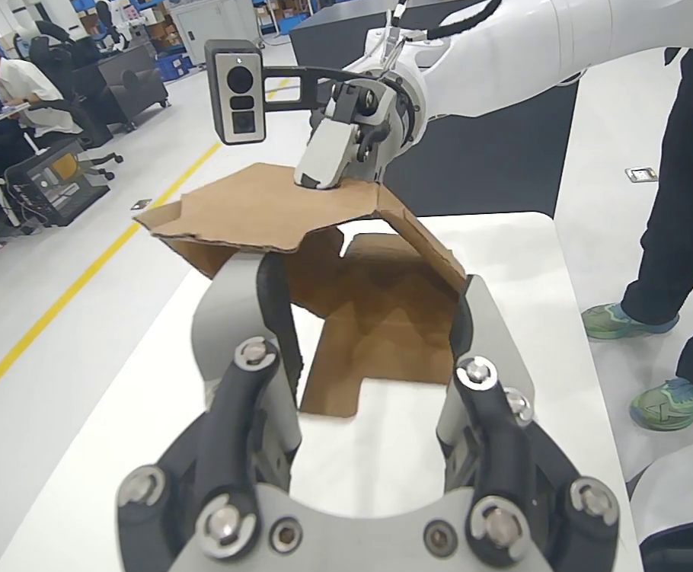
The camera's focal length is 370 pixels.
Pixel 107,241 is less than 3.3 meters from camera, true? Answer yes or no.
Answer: Yes.
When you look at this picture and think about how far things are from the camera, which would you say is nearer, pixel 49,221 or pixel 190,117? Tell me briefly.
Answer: Pixel 49,221.
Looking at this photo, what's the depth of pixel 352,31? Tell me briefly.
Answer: Somewhere near 0.9 meters.
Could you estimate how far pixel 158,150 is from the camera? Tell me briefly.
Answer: About 3.2 meters.
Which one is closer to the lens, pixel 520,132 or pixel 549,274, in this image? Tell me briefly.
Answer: I'd say pixel 549,274.
